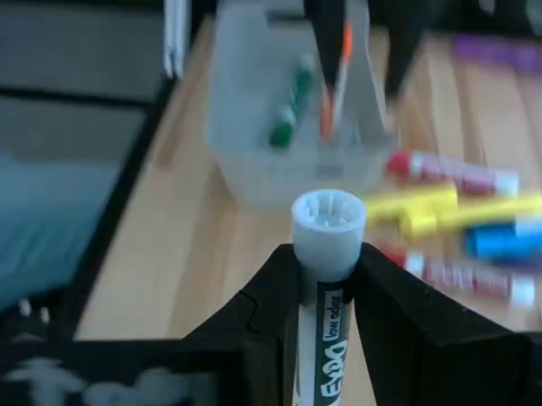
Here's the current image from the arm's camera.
Question: What's the difference between how far the surface at (51, 171) is and how far the marker at pixel (328, 271) is from the camera?
Answer: 0.475 m.

Question: Is the surface at (1, 137) farther from the camera than the surface at (259, 143)? Return a boolean.
Answer: True

Question: Depth of the surface at (122, 115) from the viewer?
Answer: 1.505 m.

Question: Would you say the surface at (112, 56) lies more than 1 m from where the camera is? Return a boolean.
Answer: True

